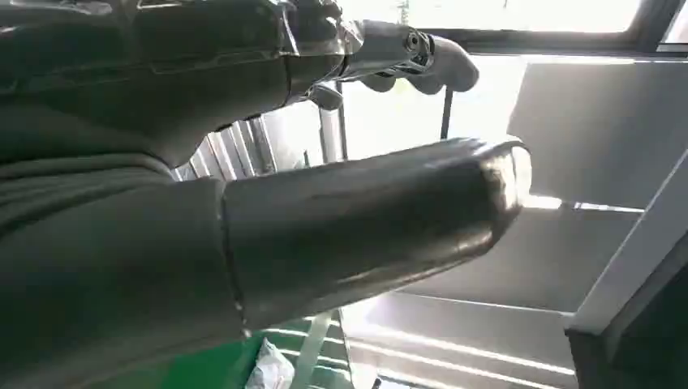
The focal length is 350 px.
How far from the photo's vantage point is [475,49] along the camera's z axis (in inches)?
101.10

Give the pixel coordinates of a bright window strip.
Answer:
(519, 14)
